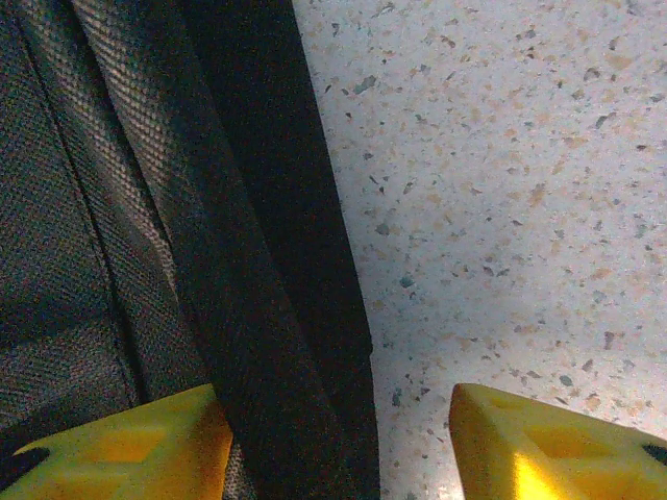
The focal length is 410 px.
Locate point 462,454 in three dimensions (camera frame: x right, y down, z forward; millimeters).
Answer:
(27, 43, 87)

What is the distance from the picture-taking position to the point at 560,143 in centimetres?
10.9

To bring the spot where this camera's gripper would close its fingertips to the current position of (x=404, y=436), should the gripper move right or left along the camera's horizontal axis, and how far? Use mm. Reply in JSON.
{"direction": "right", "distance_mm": 20}

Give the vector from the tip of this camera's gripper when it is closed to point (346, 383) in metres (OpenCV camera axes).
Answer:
(0.002, 0.005, 0.031)

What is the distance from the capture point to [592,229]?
0.11 m

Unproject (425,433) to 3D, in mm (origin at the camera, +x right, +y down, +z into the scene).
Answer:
(28, 55, 124)

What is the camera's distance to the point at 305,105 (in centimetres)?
12.4

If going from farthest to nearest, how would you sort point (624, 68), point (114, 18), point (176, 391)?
point (176, 391)
point (624, 68)
point (114, 18)

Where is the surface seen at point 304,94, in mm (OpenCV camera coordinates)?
(-9, -49, 124)

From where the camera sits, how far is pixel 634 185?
4.10 inches

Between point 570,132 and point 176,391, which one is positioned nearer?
point 570,132

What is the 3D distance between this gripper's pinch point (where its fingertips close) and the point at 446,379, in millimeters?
42

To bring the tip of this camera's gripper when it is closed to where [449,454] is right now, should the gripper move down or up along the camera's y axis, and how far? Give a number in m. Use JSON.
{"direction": "down", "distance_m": 0.026}

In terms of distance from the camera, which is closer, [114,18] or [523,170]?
[114,18]

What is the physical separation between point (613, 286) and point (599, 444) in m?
0.06

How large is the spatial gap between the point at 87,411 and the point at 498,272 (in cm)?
14.2

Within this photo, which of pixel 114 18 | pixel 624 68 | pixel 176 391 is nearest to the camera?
pixel 114 18

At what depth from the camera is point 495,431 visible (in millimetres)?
69

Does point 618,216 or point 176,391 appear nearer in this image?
point 618,216

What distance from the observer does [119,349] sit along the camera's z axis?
0.13 meters

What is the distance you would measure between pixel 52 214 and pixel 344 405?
0.12 metres

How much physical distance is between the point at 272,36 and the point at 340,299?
83mm

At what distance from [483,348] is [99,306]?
123 millimetres

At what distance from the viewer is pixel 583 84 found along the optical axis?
10.6 cm

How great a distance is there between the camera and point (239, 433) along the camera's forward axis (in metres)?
0.07

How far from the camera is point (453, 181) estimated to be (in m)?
0.12
